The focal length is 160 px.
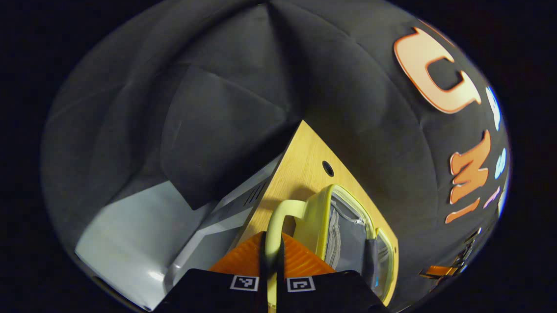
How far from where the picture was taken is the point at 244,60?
1.218ft

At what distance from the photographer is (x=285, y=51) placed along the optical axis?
372mm

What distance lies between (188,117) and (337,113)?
492 mm

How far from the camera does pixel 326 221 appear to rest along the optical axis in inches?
6.25

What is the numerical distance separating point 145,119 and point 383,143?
31.59 inches

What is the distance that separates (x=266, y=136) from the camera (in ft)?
1.945

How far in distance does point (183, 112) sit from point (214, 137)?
0.158 meters

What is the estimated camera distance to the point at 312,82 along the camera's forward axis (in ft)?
1.411

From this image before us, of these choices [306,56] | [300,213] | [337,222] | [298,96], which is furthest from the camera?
[298,96]

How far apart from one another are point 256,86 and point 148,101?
0.348 metres

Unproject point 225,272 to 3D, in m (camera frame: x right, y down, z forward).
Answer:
(-0.031, 0.078, 0.065)

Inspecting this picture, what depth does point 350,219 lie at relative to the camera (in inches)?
11.28

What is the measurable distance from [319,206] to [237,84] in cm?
44.1

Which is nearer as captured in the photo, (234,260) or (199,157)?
(234,260)

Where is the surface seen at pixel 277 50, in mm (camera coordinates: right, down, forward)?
(-1, -360, 366)

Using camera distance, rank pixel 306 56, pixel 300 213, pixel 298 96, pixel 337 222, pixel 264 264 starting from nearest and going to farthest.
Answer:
pixel 264 264
pixel 300 213
pixel 337 222
pixel 306 56
pixel 298 96

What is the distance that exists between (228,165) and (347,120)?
50.0cm

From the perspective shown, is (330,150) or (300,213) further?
(330,150)

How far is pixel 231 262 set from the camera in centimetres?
7.8

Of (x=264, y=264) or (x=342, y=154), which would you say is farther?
(x=342, y=154)

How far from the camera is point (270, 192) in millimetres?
233

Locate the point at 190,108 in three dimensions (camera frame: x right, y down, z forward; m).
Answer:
(-0.282, -0.184, 0.432)

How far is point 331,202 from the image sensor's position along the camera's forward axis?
10.26 inches
